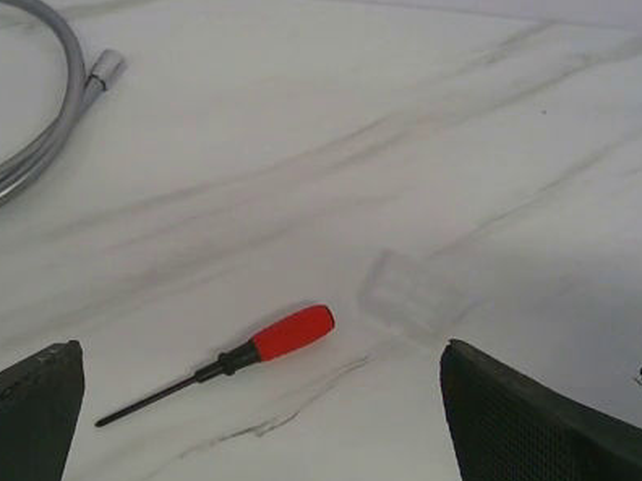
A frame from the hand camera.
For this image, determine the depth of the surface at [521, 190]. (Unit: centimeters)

55.0cm.

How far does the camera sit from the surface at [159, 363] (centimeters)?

40.4cm.

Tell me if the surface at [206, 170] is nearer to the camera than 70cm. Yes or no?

Yes.

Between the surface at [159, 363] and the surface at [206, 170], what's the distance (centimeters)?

16.6cm.

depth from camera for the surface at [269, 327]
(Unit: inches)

16.4in.

